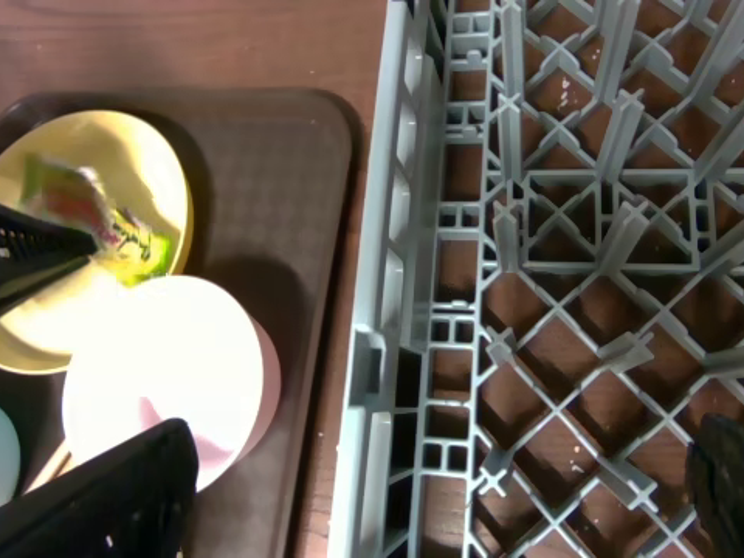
I wonder which is closer to the gripper fingertips, the white bowl @ column 160, row 386 or the wrapper @ column 106, row 225.
1) the white bowl
2) the wrapper
1) the white bowl
gripper has to go right for the plate @ column 36, row 316?
1) Yes
2) No
2) No
